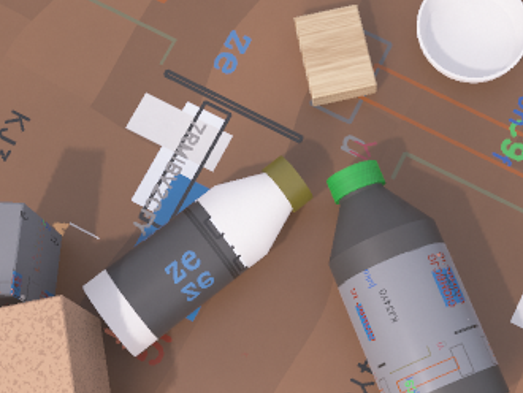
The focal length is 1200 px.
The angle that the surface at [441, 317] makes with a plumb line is 71°.
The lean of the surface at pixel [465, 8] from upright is 90°.
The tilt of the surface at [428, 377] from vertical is 75°.
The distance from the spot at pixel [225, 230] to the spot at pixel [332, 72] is 117 mm.
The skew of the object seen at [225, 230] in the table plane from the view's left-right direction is 38°.
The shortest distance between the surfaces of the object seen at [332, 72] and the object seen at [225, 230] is 41 mm.
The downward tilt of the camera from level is 77°.
